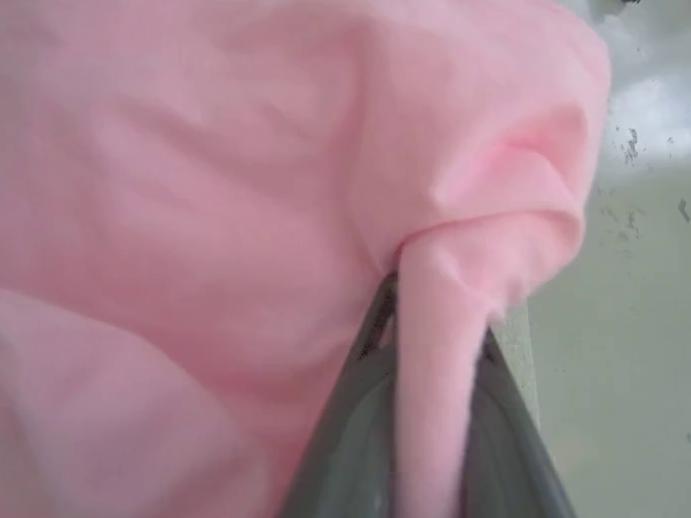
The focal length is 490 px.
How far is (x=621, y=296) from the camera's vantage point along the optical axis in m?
0.89

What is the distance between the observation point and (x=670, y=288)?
96.8 centimetres

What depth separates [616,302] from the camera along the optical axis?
2.894 ft

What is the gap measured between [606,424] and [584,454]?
0.07 m

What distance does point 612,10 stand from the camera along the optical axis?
3.484ft

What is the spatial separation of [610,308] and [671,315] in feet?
0.66

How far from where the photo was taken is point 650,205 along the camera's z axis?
98.9 centimetres

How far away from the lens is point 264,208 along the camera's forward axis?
12.5cm

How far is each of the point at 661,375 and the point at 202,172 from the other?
41.27 inches

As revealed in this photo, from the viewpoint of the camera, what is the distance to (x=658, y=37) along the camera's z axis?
1.15 m

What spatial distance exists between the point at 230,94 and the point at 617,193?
3.307 feet

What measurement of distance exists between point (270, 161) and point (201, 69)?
3.1cm

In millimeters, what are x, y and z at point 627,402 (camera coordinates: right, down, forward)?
(510, 261, 846)

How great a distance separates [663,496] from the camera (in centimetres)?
85.2

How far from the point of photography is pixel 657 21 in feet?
3.80

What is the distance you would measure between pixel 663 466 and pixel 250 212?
1.04 meters

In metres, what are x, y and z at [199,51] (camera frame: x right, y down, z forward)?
(-0.038, -0.054, 0.132)

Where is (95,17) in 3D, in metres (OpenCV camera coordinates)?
(-0.063, -0.062, 0.130)
